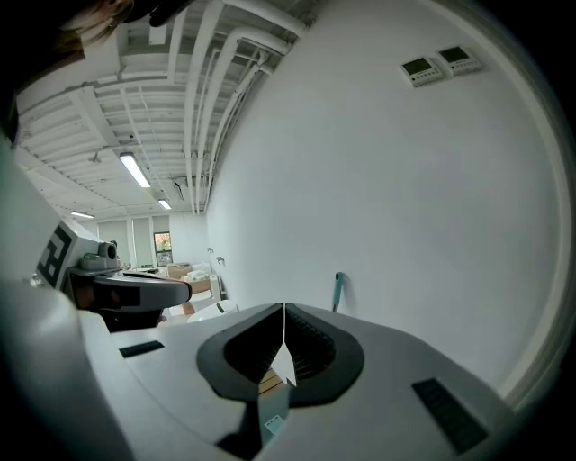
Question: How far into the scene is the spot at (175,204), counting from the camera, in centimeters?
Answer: Approximately 395.8 cm.

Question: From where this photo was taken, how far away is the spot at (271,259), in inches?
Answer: The spot at (271,259) sits about 29.9 in away.

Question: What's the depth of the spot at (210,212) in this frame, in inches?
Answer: Maybe 129.2 in.

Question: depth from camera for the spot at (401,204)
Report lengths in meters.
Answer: That's 0.252 m.

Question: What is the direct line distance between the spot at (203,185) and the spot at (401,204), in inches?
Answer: That's roughly 143.2 in.

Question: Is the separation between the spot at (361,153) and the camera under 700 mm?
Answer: Yes.

